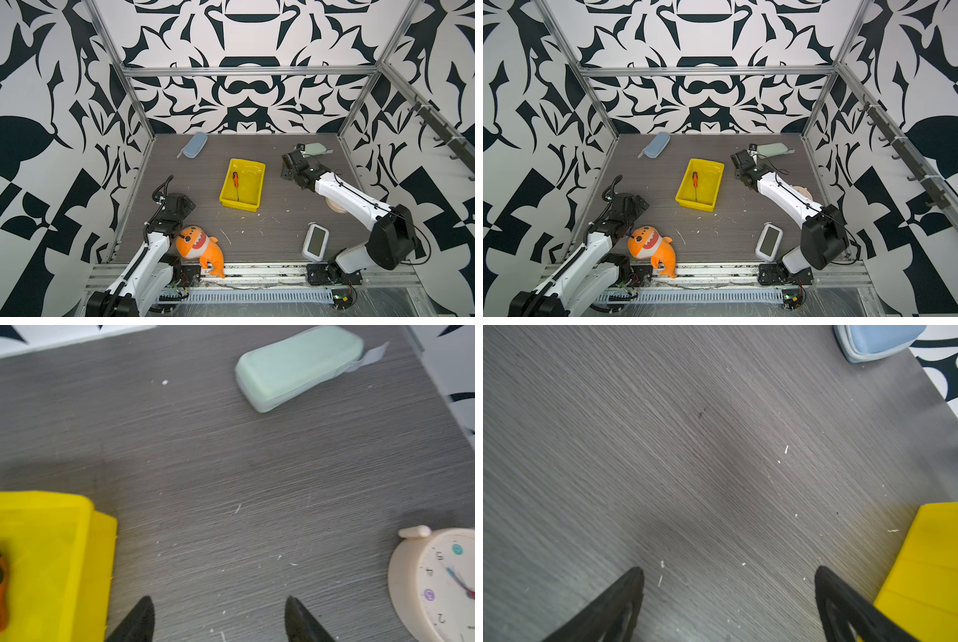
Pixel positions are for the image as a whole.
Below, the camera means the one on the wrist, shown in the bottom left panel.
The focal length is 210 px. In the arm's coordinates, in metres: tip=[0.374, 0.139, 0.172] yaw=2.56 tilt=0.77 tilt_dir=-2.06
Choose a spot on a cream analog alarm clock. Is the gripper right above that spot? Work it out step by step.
Cream analog alarm clock: at (466, 597)
Spot straight below the gripper: (230, 574)
Gap right in the picture ≈ 0.228 m
Gap up in the picture ≈ -0.016 m
Picture right, in the arm's axes = (cos(yaw), sin(yaw)) = (cos(2.56), sin(2.56)) = (-0.836, 0.549)
Picture up, in the arm's axes = (-sin(yaw), cos(yaw)) = (-0.549, -0.836)
Move = gap right × picture right + gap up × picture up = 0.228 × (-0.836, 0.549) + (-0.016) × (-0.549, -0.836) = (-0.182, 0.139) m
Goal = tip + move = (0.374, 0.139) + (-0.182, 0.139) = (0.192, 0.278) m
Distance to move = √((-0.182)² + 0.139²) = 0.229 m
Lined up (within 0.02 m)? 0.229 ≥ 0.02, so no
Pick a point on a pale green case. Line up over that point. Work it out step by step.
Pale green case: at (297, 366)
Spot straight below the gripper: (230, 574)
Gap right in the picture ≈ 0.090 m
Gap up in the picture ≈ 0.236 m
Picture right, in the arm's axes = (cos(yaw), sin(yaw)) = (cos(2.56), sin(2.56)) = (-0.836, 0.549)
Picture up, in the arm's axes = (-sin(yaw), cos(yaw)) = (-0.549, -0.836)
Move = gap right × picture right + gap up × picture up = 0.090 × (-0.836, 0.549) + 0.236 × (-0.549, -0.836) = (-0.205, -0.148) m
Goal = tip + move = (0.374, 0.139) + (-0.205, -0.148) = (0.169, -0.009) m
Distance to move = √((-0.205)² + (-0.148)²) = 0.253 m
Lined up before moving (within 0.02 m)? 0.253 ≥ 0.02, so no
